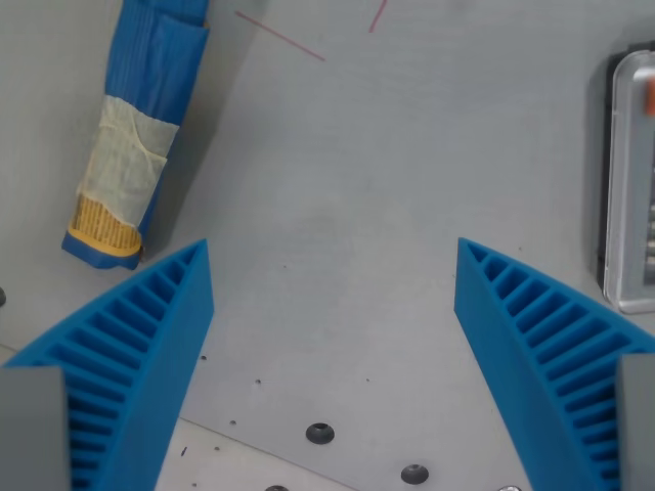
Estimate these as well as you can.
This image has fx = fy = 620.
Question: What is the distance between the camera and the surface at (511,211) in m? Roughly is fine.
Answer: 0.32 meters

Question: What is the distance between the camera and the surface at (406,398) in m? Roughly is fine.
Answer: 0.38 meters

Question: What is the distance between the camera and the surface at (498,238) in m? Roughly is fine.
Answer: 0.33 meters

